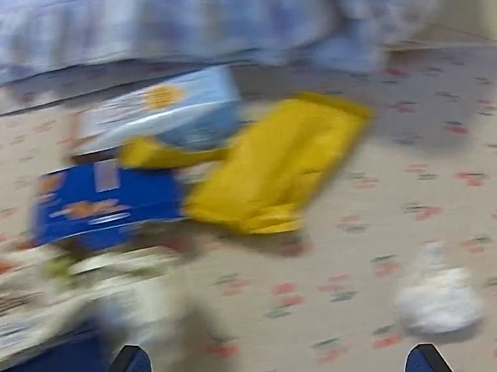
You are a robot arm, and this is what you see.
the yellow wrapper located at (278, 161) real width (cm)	5.9
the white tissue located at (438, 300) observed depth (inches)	7.2
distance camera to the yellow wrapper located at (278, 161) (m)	0.235
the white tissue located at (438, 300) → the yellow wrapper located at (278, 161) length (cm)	12.0
